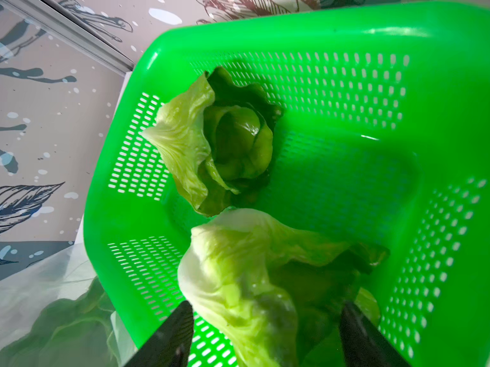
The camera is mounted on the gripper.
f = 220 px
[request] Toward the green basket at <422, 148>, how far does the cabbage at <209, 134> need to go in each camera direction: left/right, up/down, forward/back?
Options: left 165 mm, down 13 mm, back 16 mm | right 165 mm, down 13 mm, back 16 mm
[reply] right 165 mm, down 13 mm, back 16 mm
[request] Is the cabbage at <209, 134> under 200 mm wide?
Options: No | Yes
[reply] Yes
